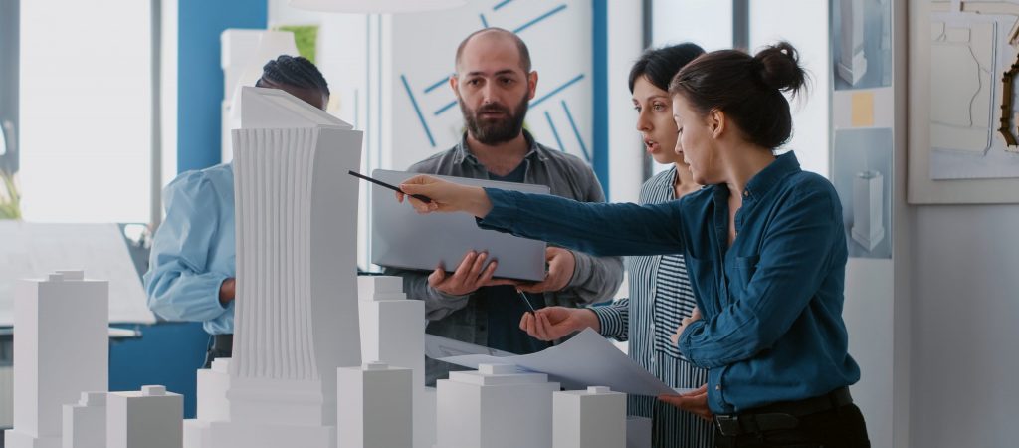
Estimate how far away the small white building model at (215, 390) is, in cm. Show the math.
Edge pixels: (216, 359), (215, 421)
Real span ≈ 11.6 cm
Span in the image = √((216 − 215)² + (421 − 359)²) = 62 px
Focal length ≈ 2110 px
Distance from the camera = focal length × real span / span in the image = 2110 × 11.6 / 62 = 394.8 cm
